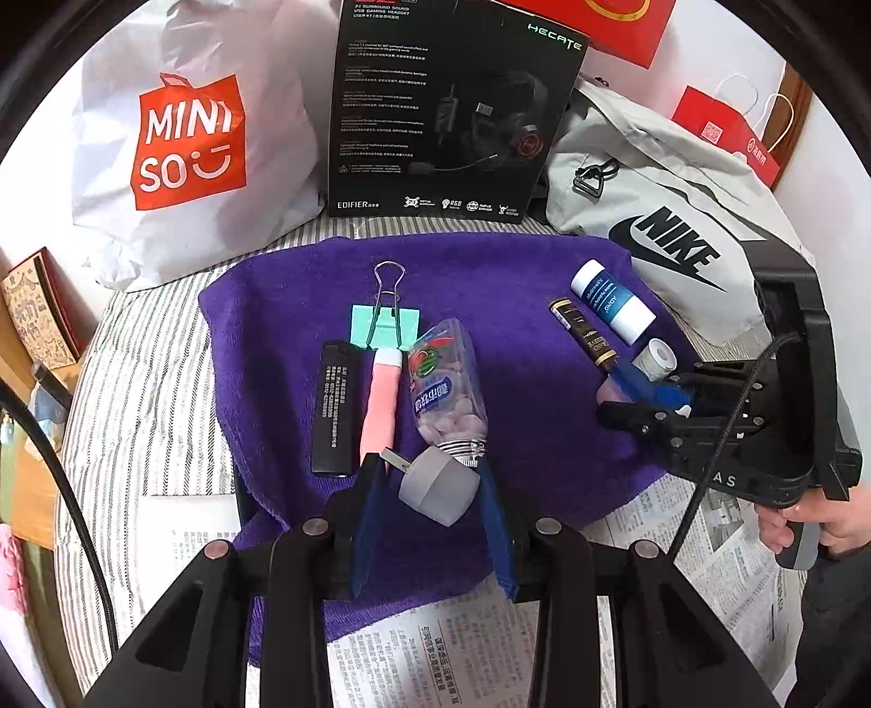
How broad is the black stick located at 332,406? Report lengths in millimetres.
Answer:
25 mm
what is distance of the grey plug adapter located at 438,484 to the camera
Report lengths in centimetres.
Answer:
9.9 cm
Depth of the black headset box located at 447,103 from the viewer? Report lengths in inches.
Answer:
8.2 in
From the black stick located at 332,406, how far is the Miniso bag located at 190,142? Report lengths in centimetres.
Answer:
18.5 cm
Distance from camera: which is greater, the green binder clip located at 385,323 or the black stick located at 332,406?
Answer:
the green binder clip
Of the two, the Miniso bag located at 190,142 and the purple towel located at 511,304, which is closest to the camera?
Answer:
the Miniso bag
